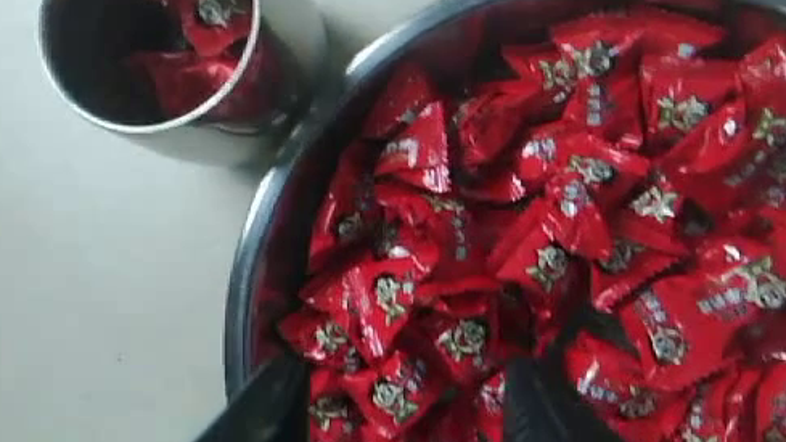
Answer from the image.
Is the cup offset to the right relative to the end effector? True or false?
False
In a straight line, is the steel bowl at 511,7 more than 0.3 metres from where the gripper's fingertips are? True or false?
False
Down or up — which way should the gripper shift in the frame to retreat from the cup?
Down
